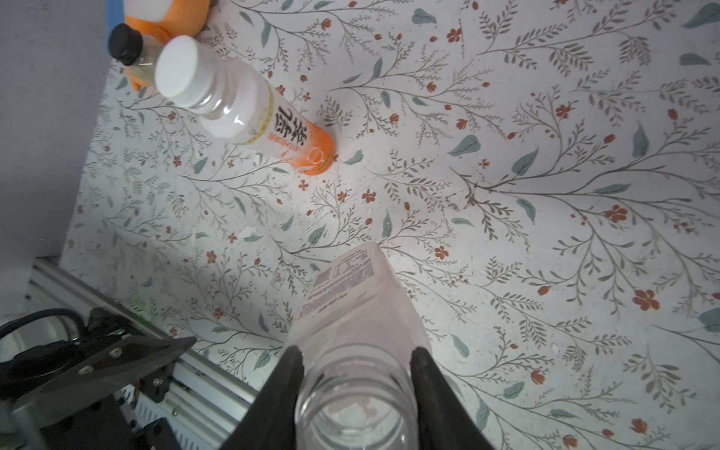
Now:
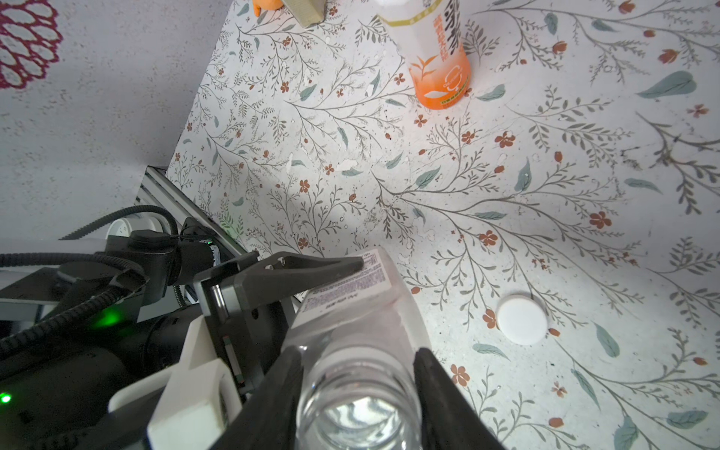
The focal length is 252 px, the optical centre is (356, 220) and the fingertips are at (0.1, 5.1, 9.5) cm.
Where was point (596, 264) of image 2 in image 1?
[444, 288]
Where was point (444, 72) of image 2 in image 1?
[305, 154]
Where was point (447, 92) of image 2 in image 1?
[315, 165]
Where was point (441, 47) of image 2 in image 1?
[285, 147]
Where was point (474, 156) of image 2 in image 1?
[349, 212]
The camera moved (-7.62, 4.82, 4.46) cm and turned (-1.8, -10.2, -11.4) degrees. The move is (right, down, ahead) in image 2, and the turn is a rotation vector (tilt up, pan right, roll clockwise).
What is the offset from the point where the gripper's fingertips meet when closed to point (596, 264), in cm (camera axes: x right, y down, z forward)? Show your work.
Match in image 1: (444, 288)
Lens distortion: small
Corrected for the turn = (444, 288) rotated by (1.8, 10.2, 11.4) degrees = (481, 306)
Parallax in x = 481 - 596 = -115 px
Pixels from centre = 481 - 356 = 125 px
Depth = (focal length · move right - pixels from centre · move ahead) / parallax = (252 · (-7.62) - 125 · 4.46) / (-115) = (-1920.24 - 557.5) / (-115) = -2477.74 / (-115) = 21.5 cm
Right of the camera ≈ 20.5 cm
Down from the camera ≈ 3.5 cm
From the fingertips = (right, down, depth) - fingertips = (20.5, 3.5, 21.5) - (0.1, 5.1, 9.5) = (20.4, -1.6, 12.0) cm
Would the fingertips close on that exact spot? no
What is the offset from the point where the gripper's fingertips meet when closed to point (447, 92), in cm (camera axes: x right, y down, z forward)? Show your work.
Match in image 1: (315, 165)
Lens distortion: small
Corrected for the turn = (315, 165) rotated by (1.8, 10.2, 11.4) degrees = (372, 155)
Parallax in x = 372 - 447 = -75 px
Pixels from centre = 372 - 356 = 16 px
Depth = (focal length · move right - pixels from centre · move ahead) / parallax = (252 · (-7.62) - 16 · 4.46) / (-75) = (-1920.24 - 71.36) / (-75) = -1991.6 / (-75) = 26.6 cm
Right of the camera ≈ 9.6 cm
Down from the camera ≈ -12.5 cm
From the fingertips = (right, down, depth) - fingertips = (9.6, -12.5, 26.6) - (0.1, 5.1, 9.5) = (9.5, -17.6, 17.1) cm
Would the fingertips close on that exact spot? no
